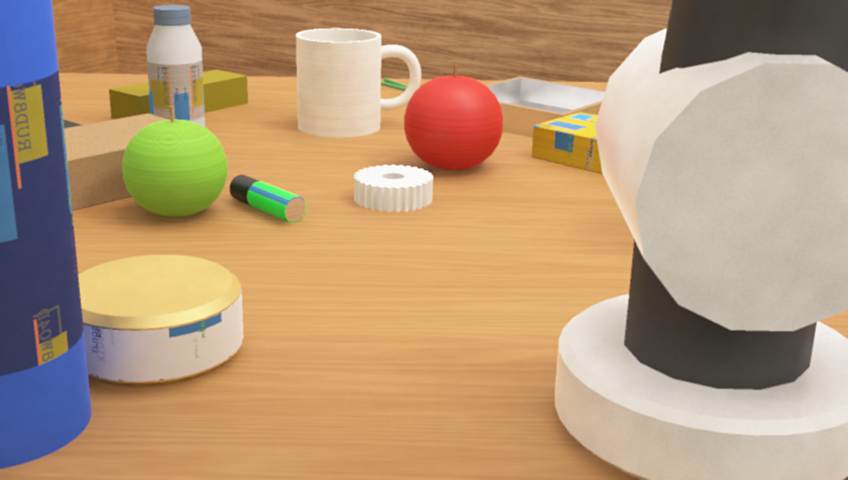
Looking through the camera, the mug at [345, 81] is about eighty-nine centimetres away.
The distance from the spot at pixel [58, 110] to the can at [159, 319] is eleven centimetres.
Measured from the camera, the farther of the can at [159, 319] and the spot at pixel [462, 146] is the spot at pixel [462, 146].
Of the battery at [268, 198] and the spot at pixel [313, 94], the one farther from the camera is the spot at pixel [313, 94].
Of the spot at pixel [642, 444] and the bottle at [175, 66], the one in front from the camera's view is the spot at pixel [642, 444].
